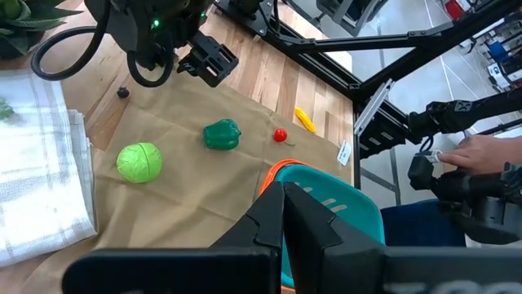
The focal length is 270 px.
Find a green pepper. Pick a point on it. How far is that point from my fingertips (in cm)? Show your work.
Where the fingertips would meet: at (287, 195), depth ≈ 11.0 cm
Green pepper: at (222, 133), depth ≈ 39.2 cm
Ahead = object depth - fingertip depth = 39.2 - 11.0 = 28.2 cm
Right of the fingertips ≈ -7.0 cm
Down from the fingertips ≈ -4.2 cm
Straight-line distance = √(ahead² + right² + down²) = √(28.2² + (-7.0)² + (-4.2)²) = 29.4 cm
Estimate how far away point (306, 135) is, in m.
0.55
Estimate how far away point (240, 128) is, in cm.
46.0
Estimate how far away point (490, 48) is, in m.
4.92
